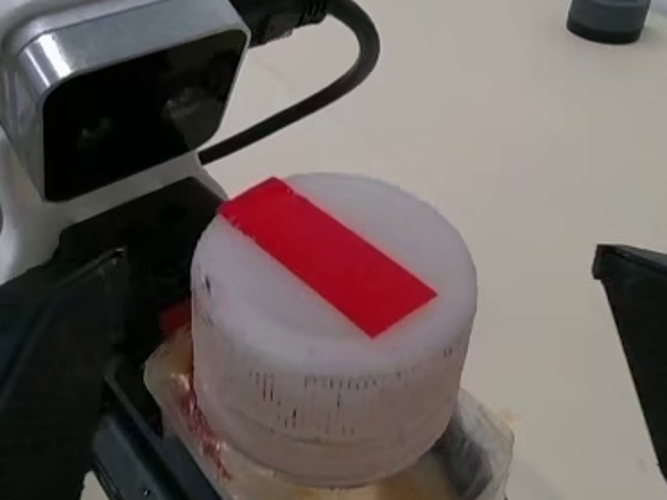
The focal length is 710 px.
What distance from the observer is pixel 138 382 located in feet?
0.446

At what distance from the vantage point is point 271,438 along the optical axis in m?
0.101

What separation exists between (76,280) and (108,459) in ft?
0.211

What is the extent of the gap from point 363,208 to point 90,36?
0.053 metres

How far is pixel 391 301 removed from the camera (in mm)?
100

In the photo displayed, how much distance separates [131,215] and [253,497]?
7.7cm

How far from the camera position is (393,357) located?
0.094 meters

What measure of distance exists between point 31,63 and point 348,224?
57 millimetres

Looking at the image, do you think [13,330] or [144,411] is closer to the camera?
[13,330]

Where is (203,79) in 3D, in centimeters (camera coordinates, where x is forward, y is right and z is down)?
(13.0, -2.4, -3.2)

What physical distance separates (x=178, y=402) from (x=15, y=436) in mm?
62

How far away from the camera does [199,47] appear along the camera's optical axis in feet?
0.401

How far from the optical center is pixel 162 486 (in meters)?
0.125

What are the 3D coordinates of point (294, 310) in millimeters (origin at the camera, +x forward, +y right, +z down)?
(98, -5, 8)

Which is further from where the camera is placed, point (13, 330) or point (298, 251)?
point (298, 251)

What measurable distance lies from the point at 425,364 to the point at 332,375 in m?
0.013

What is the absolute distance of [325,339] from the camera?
0.310 feet

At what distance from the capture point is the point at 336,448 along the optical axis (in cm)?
10.0

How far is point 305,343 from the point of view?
0.309 feet

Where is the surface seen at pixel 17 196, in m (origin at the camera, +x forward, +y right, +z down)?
(0.145, -0.067, -0.011)
